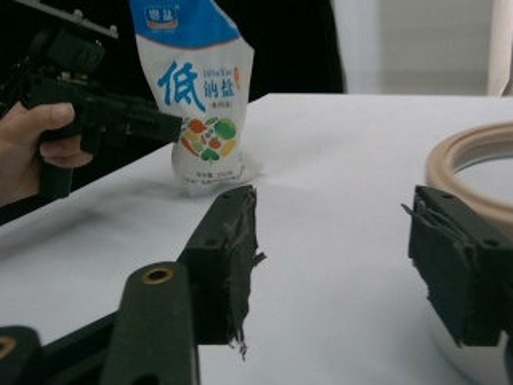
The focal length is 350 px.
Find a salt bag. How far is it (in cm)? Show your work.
Position in the image: (194, 52)
Opposite edges: (156, 101), (251, 72)
Size in the image = √((251 − 156)² + (101 − 72)²) = 99 px
Physical size ≈ 8.9 cm
Distance from the camera = focal length × physical size / size in the image = 350 × 8.9 / 99 = 31.5 cm
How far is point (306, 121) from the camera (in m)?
0.483
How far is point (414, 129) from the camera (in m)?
0.399
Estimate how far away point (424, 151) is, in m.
0.350
